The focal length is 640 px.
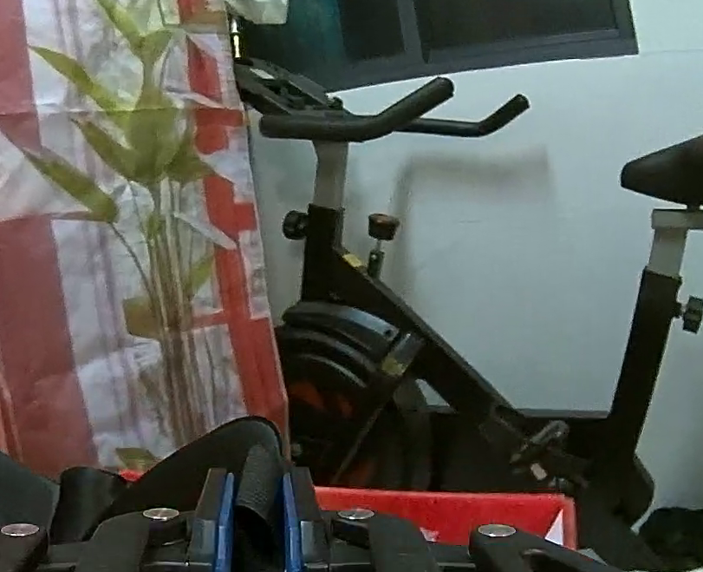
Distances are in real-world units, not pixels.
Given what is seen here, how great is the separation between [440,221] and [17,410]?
0.926 meters

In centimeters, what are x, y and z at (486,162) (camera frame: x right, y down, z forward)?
(27.8, -25.0, 128.5)

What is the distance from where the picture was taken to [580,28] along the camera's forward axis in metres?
1.258

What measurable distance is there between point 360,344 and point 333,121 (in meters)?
0.430

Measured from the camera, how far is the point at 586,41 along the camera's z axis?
47.86 inches

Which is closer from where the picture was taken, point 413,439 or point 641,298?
point 641,298

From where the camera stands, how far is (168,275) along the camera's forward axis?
923mm

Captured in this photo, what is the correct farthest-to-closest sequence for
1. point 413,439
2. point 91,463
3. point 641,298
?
point 413,439
point 641,298
point 91,463

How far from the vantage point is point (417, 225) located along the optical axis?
4.552 feet

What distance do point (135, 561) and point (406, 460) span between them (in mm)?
1135

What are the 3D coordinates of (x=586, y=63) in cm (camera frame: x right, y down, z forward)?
(46.3, -42.9, 114.6)

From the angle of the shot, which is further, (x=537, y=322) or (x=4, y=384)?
(x=537, y=322)

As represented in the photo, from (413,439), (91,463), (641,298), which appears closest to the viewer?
(91,463)

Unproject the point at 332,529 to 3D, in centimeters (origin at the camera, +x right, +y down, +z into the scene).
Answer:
(-0.2, 3.8, 9.7)

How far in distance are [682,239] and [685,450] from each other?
543mm

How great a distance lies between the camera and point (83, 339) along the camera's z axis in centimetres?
79.5

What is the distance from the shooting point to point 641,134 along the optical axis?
112.0 centimetres

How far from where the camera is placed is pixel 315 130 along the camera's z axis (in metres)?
0.892

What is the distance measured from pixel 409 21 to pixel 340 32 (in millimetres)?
222

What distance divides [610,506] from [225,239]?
2.563ft

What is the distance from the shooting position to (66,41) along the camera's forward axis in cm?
76.0

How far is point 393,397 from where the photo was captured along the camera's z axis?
113.3 cm

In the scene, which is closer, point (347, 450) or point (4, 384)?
point (4, 384)
